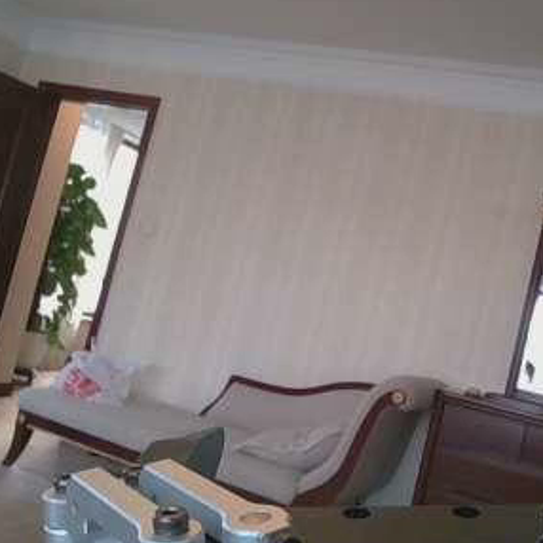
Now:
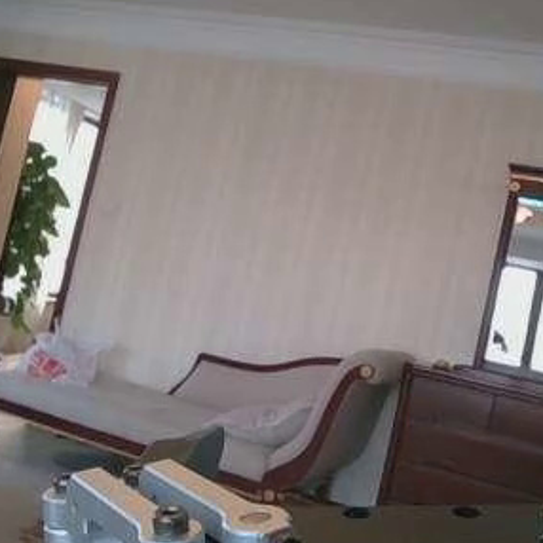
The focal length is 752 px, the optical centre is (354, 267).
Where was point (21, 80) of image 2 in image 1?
[65, 104]
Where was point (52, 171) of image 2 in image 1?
[91, 193]
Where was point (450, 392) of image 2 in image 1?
[481, 419]
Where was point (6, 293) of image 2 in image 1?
[43, 311]
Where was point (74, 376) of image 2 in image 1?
[108, 395]
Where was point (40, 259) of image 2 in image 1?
[77, 278]
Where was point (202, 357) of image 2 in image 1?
[233, 379]
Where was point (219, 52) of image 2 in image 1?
[257, 79]
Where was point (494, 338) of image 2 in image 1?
[526, 367]
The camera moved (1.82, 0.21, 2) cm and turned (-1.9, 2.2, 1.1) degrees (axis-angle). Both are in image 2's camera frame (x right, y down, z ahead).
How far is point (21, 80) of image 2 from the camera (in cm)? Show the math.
Match in image 1: (65, 104)
Lens distortion: small
Corrected for the turn = (65, 104) rotated by (1.9, -2.2, -1.1) degrees = (26, 81)
Disparity in x = 26 - 21 = 5 px, too small to triangulate
Depth ≈ 470.0 cm
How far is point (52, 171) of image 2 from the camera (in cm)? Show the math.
Match in image 1: (91, 193)
Lens distortion: small
Corrected for the turn = (91, 193) rotated by (1.9, -2.2, -1.1) degrees = (55, 172)
Disparity in x = 55 - 52 = 3 px, too small to triangulate
Depth ≈ 549.8 cm
